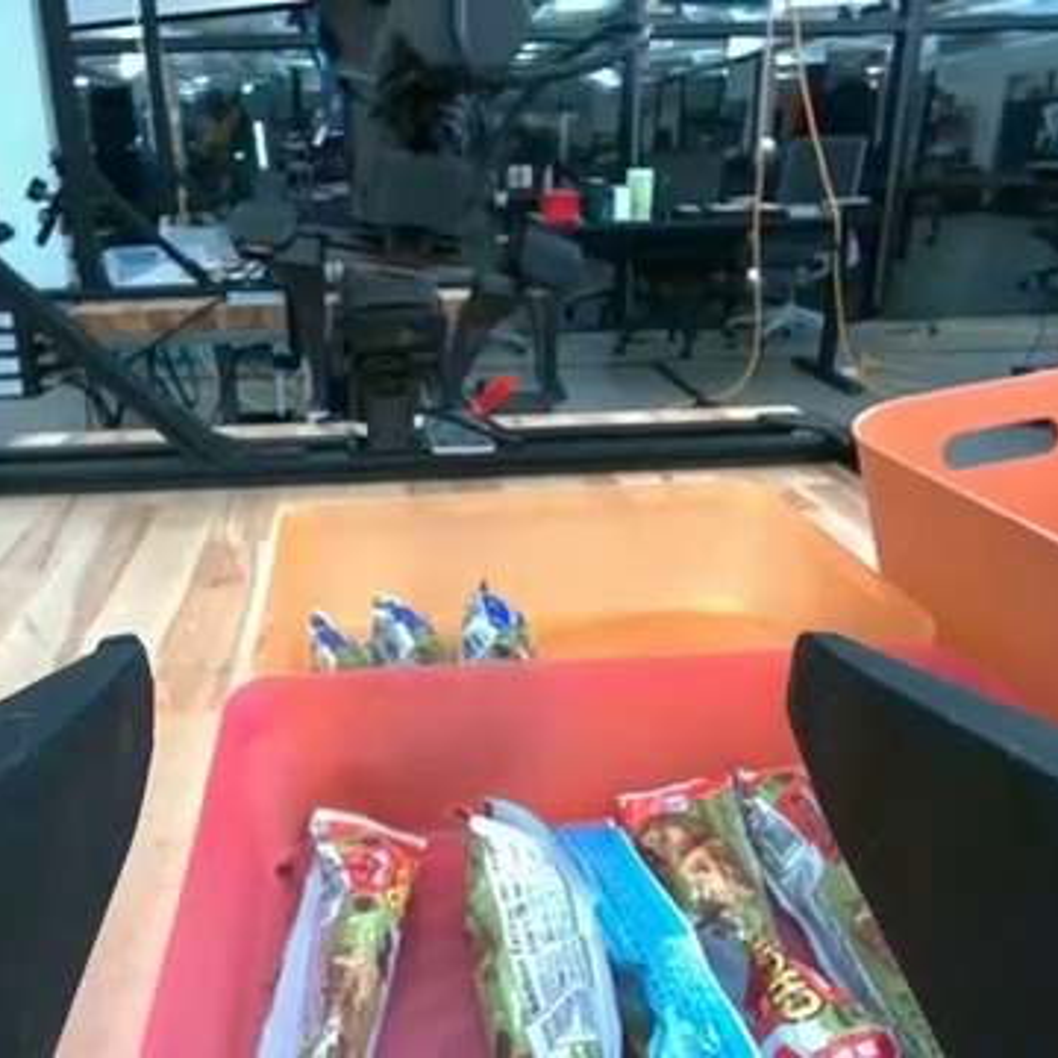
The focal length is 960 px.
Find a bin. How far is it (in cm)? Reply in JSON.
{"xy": [653, 571], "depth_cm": 52.7}
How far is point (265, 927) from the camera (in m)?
0.305
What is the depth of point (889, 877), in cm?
9.0
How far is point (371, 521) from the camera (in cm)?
51.6
